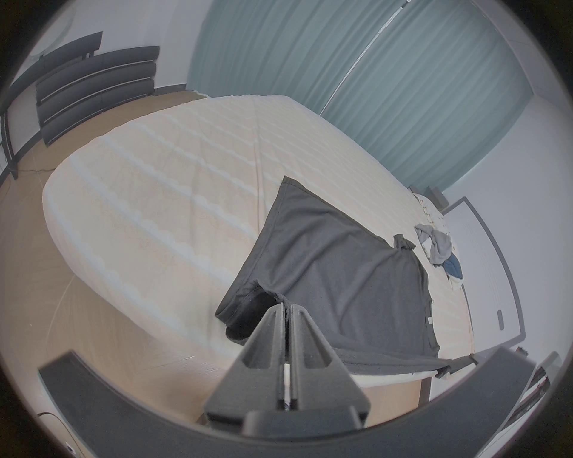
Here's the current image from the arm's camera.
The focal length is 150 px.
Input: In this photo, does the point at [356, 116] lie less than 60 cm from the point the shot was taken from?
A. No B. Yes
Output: A
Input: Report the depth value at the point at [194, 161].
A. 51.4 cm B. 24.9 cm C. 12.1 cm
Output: B
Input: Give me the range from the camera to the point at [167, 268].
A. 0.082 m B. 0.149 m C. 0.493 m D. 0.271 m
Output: B
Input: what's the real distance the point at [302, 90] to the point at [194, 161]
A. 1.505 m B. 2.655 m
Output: A
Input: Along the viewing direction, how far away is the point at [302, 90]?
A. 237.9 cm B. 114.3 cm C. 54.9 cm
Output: B
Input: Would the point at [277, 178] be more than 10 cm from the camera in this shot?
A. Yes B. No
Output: A
